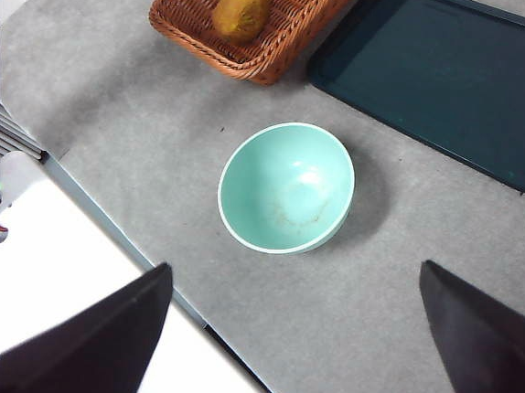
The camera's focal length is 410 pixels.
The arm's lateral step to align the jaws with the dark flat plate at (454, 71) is 15.3 cm to the right.
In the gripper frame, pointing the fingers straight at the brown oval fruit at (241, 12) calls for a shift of 6.0 cm to the left and 7.6 cm up.
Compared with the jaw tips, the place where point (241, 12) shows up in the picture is higher.
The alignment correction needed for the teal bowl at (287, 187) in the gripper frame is 0.9 cm to the left and 8.3 cm down.
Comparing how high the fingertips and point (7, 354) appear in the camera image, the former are higher.
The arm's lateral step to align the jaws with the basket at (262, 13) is 3.7 cm to the left.
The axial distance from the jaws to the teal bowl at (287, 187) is 26.4 cm.
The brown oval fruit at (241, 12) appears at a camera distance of 44.8 cm.
